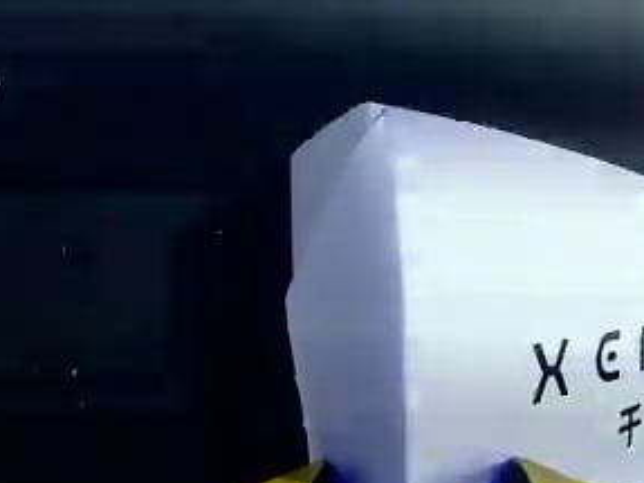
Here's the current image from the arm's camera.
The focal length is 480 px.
Looking at this photo, what's the depth of the surface at column 30, row 257? Report lengths in mm. No need to be exact. Just the number.
94
Between the surface at column 476, row 452 and the surface at column 290, row 333, which is nearer the lens?
surface at column 476, row 452
Order the surface at column 333, row 117 and the surface at column 571, row 329 by distance to the camera: which is closest?
surface at column 571, row 329
Give me the range from the camera to the surface at column 506, row 203. Report lengths in mm. No need to be exact. Just the number.
103
How far does the surface at column 104, row 14 lie from the point of view of this shot? Report lengths in mm. No need to be exact. Just the number.
106
Next, the distance between the surface at column 30, row 257 and the surface at column 104, row 14. Report lengths in mm. No need to be exact. Just the number.
63
